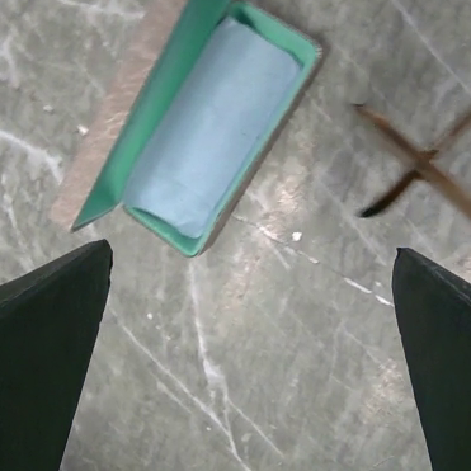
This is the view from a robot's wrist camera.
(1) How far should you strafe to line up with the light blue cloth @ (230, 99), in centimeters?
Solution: Left 2.2 centimetres.
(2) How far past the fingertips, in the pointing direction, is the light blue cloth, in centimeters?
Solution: Approximately 16.8 centimetres.
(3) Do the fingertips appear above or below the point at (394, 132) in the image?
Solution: Below.
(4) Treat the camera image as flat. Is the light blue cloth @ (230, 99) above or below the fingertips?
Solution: Above.
